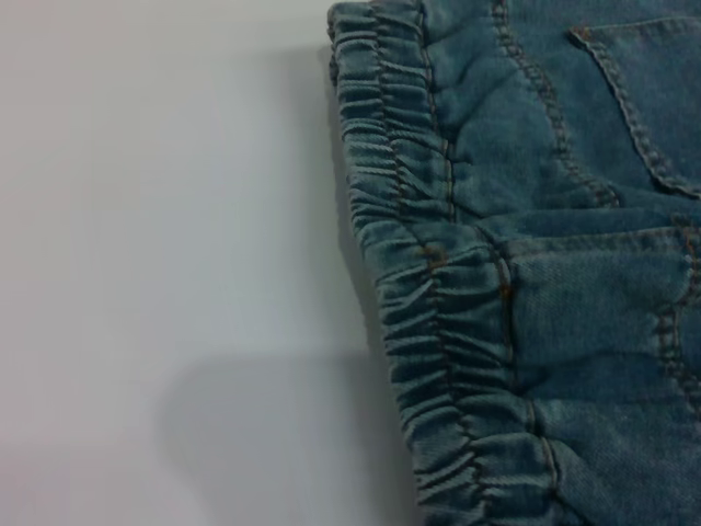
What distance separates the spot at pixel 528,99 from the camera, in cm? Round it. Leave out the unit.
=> 29
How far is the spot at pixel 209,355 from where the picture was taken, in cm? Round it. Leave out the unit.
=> 23
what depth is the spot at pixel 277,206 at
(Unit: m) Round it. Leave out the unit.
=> 0.26
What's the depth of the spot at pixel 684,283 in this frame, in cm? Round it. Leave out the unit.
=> 24
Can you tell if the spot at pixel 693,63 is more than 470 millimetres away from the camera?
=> no
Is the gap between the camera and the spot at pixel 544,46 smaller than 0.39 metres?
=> yes
